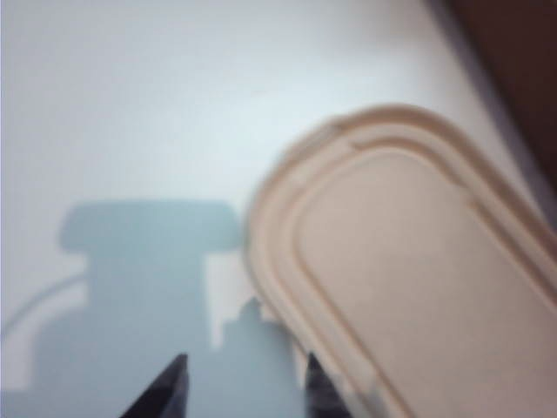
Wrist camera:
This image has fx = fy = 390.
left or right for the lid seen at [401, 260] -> right
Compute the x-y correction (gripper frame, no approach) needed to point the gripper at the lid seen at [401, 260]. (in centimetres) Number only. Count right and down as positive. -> (6.5, 3.6)
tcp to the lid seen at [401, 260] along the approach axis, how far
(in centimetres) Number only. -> 9.3
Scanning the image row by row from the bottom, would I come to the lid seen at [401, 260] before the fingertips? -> no
